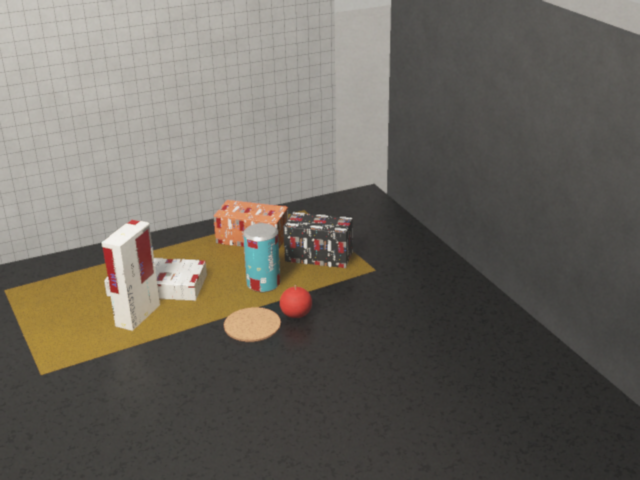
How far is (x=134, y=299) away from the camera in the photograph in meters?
1.560

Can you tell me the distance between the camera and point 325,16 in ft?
6.953

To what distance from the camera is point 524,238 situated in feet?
5.361

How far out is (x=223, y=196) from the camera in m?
2.225

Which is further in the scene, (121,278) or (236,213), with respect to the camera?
(236,213)

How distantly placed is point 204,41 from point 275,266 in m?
0.656

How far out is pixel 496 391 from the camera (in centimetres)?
140.6

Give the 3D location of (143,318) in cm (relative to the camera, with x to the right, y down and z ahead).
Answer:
(-32.8, 14.6, 160.0)

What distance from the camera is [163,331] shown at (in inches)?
61.82

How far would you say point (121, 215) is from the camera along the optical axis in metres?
2.130

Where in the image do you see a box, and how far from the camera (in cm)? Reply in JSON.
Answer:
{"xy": [244, 217], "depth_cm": 180.8}

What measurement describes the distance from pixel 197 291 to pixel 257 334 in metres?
0.186

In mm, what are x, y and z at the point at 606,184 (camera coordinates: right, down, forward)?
(462, -89, 1388)

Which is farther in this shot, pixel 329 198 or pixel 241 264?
pixel 329 198

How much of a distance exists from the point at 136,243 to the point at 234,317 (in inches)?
8.93

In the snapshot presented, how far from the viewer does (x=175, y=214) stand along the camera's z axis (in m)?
2.190

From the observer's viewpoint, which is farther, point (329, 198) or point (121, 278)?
point (329, 198)

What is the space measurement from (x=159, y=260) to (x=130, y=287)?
0.623ft
